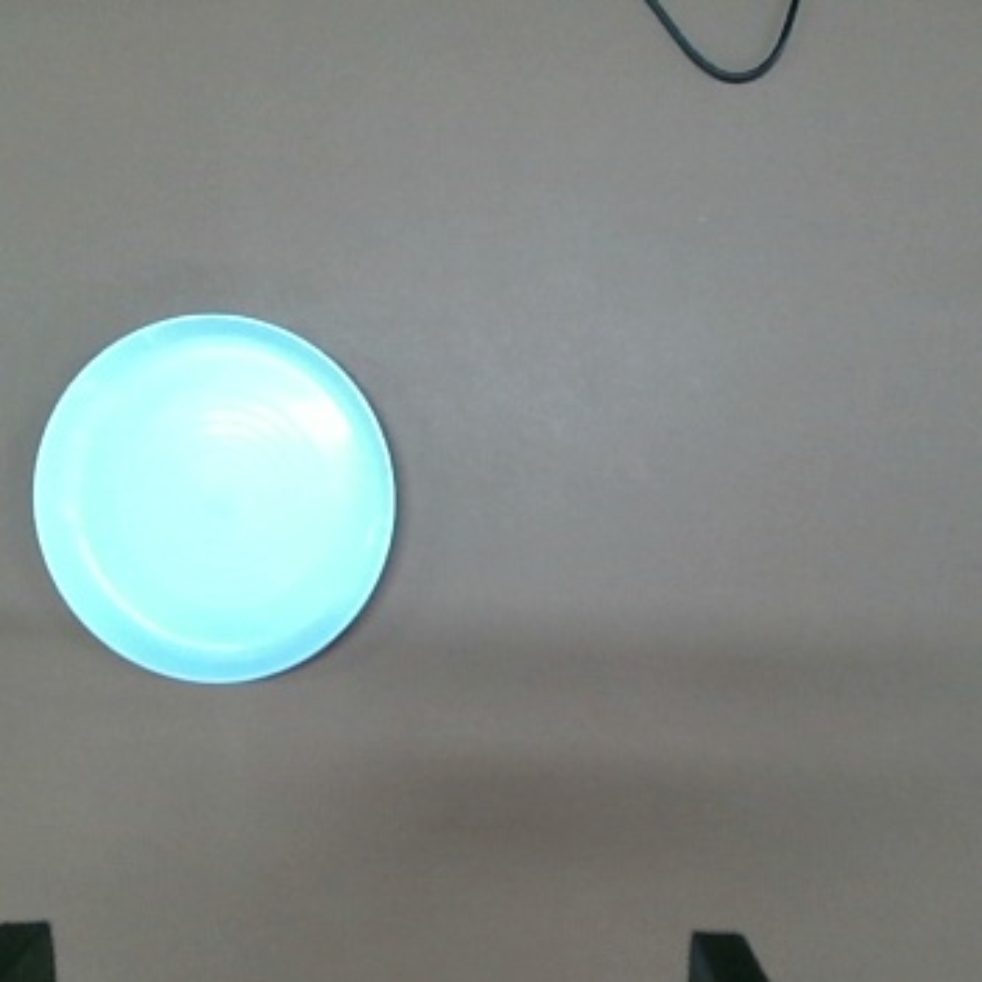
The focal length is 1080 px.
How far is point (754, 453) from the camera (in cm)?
53.7
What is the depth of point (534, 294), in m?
0.540
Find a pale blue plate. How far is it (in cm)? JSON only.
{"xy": [213, 492], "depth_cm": 55.7}
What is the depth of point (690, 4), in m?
0.524
